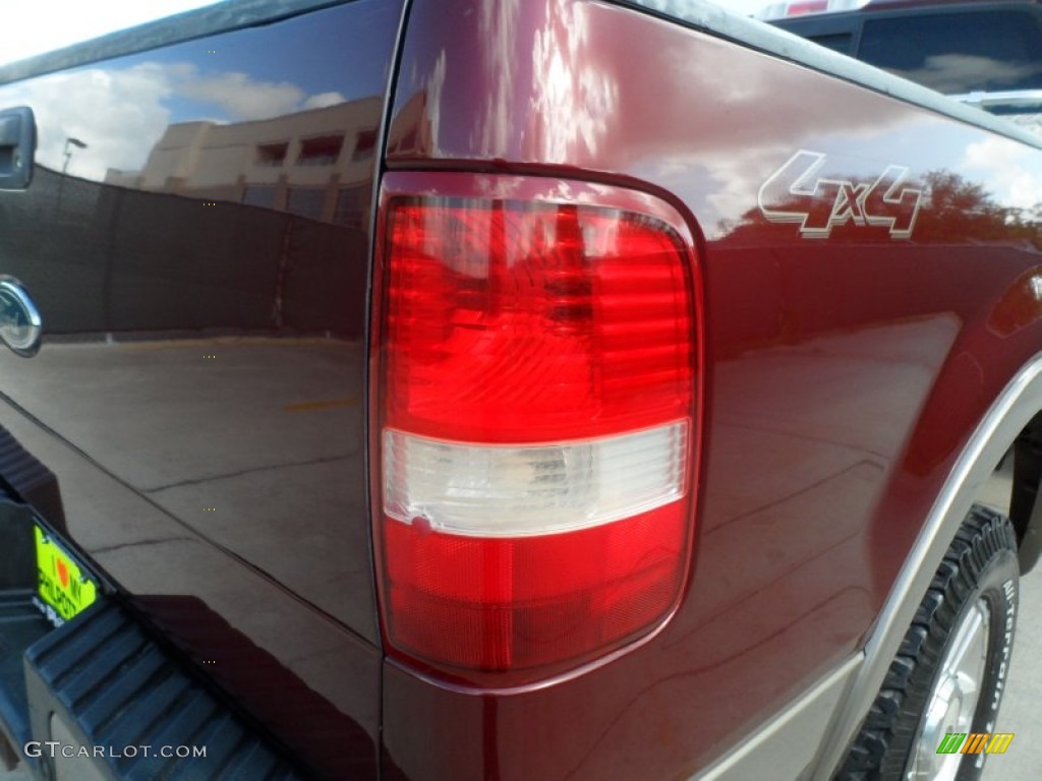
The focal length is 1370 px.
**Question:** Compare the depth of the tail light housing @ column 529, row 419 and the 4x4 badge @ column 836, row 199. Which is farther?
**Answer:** The 4x4 badge is further away.

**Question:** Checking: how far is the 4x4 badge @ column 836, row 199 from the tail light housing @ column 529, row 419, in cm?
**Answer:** Looks like 42.9 cm.

